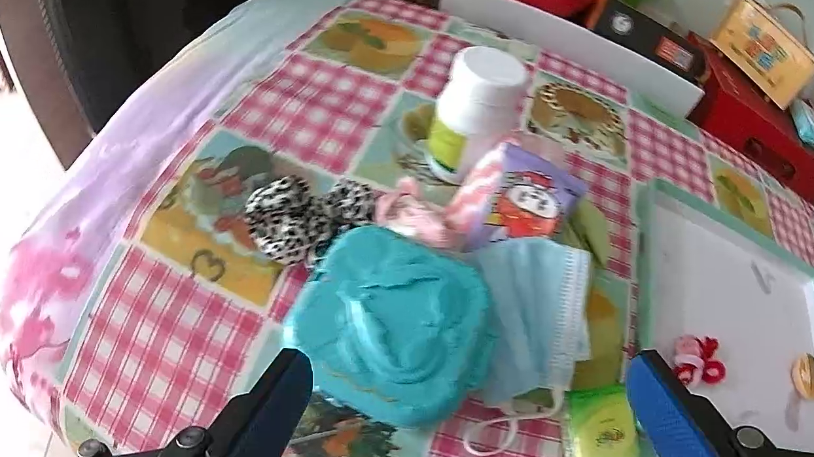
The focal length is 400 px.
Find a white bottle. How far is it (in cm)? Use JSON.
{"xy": [477, 106], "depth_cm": 25.2}
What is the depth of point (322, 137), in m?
0.305
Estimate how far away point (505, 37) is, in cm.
45.4
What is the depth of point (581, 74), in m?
0.453
